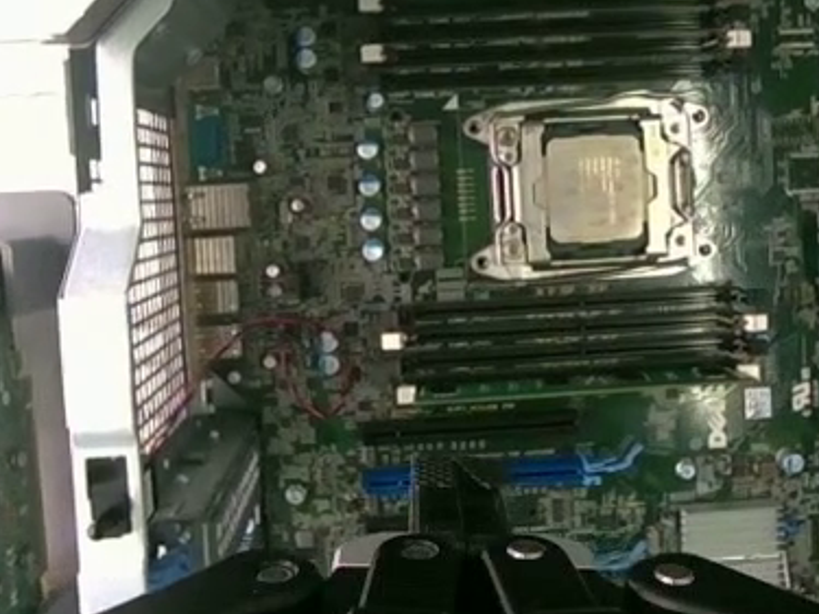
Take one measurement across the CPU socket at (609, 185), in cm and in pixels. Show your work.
Real size ≈ 8.4 cm
Edges: (492, 193), (692, 181)
Size in the image = √((692 − 492)² + (193 − 181)²) = 200 px
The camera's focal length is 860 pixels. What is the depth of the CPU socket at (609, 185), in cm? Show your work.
Distance = focal length × real size ÷ size in the image = 860 × 8.4 ÷ 200 = 36.1 cm
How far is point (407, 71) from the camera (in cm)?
35.2
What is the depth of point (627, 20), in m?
0.354
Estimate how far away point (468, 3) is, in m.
0.352
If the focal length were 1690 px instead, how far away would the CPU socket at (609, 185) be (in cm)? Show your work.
Distance = focal length × real size ÷ size in the image = 1690 × 8.4 ÷ 200 = 71.0 cm
